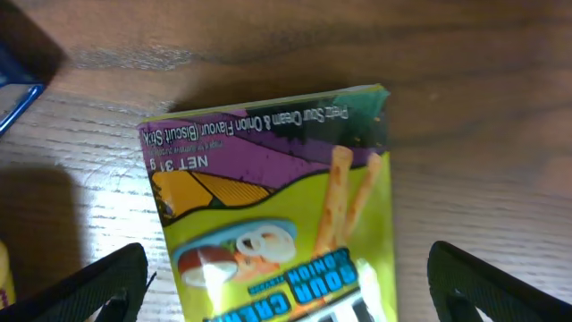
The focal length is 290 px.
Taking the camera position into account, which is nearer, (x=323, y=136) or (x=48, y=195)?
(x=323, y=136)

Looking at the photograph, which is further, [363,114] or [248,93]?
[248,93]

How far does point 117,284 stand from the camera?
3.17 inches

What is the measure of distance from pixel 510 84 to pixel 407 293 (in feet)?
0.339

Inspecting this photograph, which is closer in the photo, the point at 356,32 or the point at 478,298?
the point at 478,298

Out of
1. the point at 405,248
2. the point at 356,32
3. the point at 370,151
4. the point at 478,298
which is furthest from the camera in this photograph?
the point at 405,248

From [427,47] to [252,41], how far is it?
0.224 feet

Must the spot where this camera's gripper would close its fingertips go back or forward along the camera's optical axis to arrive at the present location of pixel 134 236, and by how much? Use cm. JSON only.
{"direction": "forward", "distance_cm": 2.6}

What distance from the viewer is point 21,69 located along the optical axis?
0.097 metres

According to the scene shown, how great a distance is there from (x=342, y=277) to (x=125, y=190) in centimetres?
9.0

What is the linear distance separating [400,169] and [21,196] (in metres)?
0.155

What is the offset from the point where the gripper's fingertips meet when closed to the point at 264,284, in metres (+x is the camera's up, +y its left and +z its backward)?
(-0.005, 0.006, 0.002)

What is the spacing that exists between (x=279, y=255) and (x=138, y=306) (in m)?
0.049

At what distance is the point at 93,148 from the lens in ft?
0.367

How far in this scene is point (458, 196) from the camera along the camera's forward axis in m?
0.129

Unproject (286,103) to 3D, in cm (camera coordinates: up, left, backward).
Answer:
(1.7, -0.1, -8.7)

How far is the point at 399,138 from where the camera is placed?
120mm

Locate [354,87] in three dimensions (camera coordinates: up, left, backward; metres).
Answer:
(0.028, -0.028, -0.113)

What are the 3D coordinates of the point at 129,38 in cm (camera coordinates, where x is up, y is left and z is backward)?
(4.4, 5.6, -10.4)

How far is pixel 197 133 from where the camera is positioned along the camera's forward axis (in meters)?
0.086

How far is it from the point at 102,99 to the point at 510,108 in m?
0.165

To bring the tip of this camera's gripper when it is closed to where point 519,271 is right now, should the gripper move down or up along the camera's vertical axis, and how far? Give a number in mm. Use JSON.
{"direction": "down", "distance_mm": 20}

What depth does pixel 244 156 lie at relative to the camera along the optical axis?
8.7cm

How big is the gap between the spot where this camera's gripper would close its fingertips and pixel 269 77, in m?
0.069

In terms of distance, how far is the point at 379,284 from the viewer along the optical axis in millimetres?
98

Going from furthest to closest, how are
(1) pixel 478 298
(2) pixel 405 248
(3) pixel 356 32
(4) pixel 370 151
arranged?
1. (2) pixel 405 248
2. (3) pixel 356 32
3. (4) pixel 370 151
4. (1) pixel 478 298

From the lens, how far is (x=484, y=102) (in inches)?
4.72
